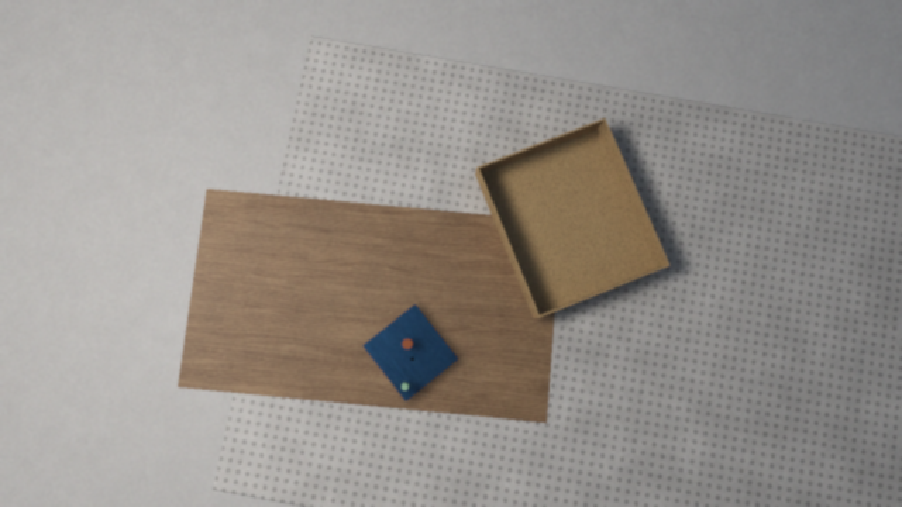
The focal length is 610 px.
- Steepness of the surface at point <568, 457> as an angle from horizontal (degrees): 0°
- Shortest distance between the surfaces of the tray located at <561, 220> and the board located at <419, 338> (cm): 12 cm
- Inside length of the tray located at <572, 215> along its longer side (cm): 23 cm
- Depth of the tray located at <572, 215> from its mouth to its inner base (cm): 4 cm
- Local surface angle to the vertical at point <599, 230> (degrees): 90°
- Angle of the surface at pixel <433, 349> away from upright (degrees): 90°
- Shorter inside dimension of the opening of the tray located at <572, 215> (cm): 20 cm
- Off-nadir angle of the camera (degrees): 7°
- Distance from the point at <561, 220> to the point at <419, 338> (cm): 27 cm
